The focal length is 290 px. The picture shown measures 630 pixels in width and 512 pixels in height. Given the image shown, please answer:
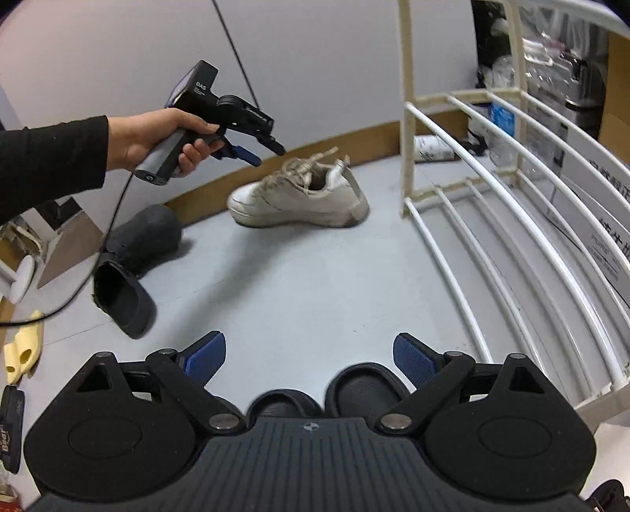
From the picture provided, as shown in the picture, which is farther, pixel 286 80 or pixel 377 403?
pixel 286 80

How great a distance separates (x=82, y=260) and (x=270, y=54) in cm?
88.3

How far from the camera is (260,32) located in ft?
1.22

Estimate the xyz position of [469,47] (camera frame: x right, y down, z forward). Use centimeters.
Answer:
(32.3, -45.6, 41.1)

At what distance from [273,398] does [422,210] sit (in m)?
0.40

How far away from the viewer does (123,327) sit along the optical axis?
1.535 feet

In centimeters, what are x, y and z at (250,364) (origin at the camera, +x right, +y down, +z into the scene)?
(-9.0, 14.1, 40.1)

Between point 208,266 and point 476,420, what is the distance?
563 mm

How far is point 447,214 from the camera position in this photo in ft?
1.56

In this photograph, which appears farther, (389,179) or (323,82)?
(389,179)

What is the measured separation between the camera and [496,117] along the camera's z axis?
443 millimetres

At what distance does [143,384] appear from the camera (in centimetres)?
7.7

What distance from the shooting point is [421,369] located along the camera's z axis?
9.9 centimetres

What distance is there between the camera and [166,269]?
0.59m

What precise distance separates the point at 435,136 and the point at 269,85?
1.174ft

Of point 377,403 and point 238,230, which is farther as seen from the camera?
point 238,230

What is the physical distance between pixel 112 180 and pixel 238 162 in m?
0.29

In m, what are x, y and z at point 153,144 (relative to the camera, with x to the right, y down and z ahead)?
(-0.173, -0.133, 0.263)

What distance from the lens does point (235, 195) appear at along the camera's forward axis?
1.919 ft

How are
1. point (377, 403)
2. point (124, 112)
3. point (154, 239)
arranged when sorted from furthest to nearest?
point (154, 239), point (124, 112), point (377, 403)

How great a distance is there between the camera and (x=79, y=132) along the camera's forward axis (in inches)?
7.83

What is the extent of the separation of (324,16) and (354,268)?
0.44m

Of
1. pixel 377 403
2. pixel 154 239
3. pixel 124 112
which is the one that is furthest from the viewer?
pixel 154 239
